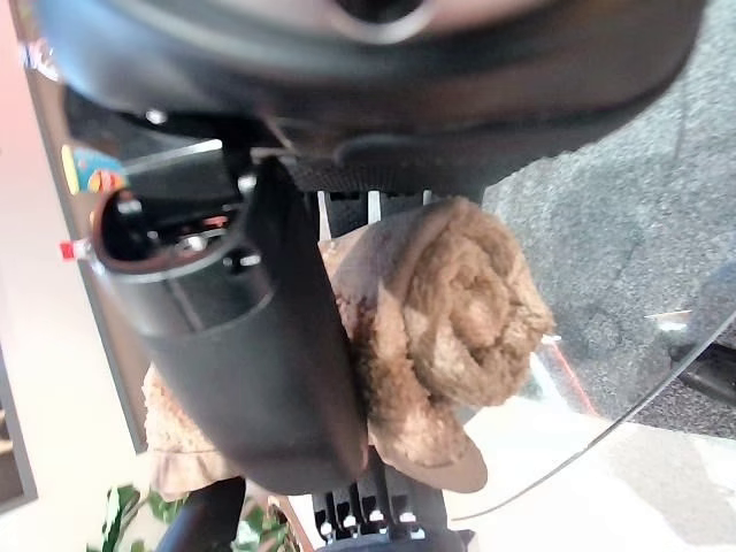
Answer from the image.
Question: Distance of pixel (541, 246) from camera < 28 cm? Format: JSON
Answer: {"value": false}

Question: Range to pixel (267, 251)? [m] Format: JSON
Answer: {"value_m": 0.061}

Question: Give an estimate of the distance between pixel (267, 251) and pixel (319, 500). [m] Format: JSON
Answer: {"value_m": 0.172}

